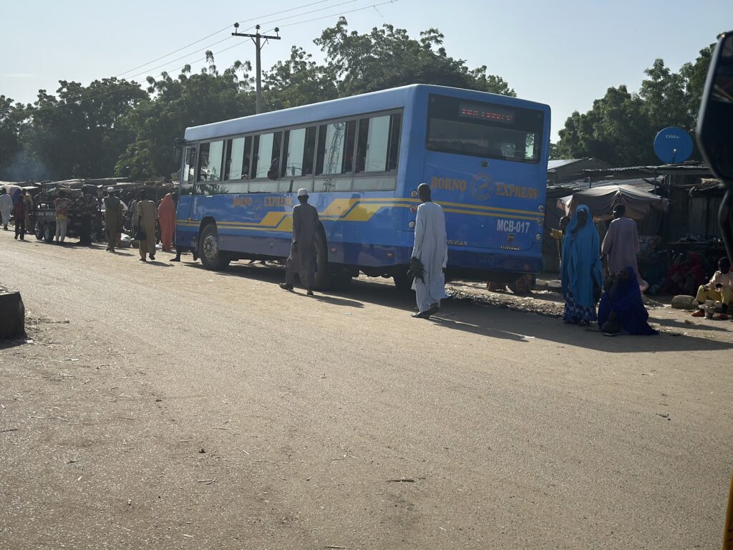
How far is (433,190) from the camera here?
42.5ft

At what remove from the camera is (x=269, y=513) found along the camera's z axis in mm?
3863

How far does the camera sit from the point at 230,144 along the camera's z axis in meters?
18.4

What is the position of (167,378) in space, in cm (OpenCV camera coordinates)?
(-159, 82, 673)

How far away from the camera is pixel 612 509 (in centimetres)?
401

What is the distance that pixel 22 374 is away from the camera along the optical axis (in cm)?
674

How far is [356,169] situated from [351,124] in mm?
804

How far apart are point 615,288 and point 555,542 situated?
8185 mm

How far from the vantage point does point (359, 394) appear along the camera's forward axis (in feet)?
20.9

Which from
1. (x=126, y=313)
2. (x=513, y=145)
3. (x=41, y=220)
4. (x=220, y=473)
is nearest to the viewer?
(x=220, y=473)

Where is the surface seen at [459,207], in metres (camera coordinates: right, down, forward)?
(1.45, -1.05, 13.13)

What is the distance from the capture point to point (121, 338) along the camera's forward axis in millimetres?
8578

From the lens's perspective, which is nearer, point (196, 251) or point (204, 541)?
point (204, 541)

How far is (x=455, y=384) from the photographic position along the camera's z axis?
6.94 metres

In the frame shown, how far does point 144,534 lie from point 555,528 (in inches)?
70.7

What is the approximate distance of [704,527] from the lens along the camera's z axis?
151 inches

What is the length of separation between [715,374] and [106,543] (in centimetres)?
659

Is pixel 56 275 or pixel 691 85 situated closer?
pixel 56 275

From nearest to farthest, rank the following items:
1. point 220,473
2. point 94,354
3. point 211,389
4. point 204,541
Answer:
1. point 204,541
2. point 220,473
3. point 211,389
4. point 94,354

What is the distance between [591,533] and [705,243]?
1505 centimetres

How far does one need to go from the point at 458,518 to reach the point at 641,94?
42935 mm

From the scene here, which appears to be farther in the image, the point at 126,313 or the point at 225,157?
the point at 225,157

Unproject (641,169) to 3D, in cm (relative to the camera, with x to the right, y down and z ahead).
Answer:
(668, -256, 2048)
